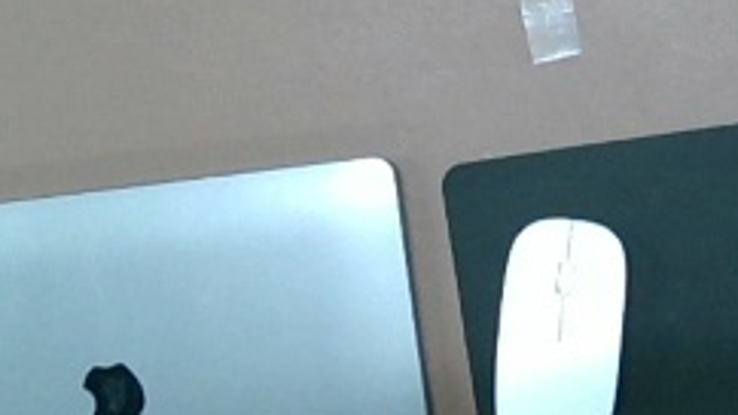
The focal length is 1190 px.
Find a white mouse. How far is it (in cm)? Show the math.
Position in the image: (565, 294)
Opposite edges: (501, 330), (619, 341)
Span in pixels = √((619 − 501)² + (341 − 330)²) = 119 px
Real span ≈ 5.6 cm
Distance = focal length × real span ÷ span in pixels = 1190 × 5.6 ÷ 119 = 56.0 cm
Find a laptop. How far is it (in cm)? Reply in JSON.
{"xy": [144, 395], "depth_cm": 58.7}
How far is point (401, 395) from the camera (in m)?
0.58
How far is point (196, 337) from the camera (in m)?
0.58
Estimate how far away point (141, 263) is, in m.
0.58
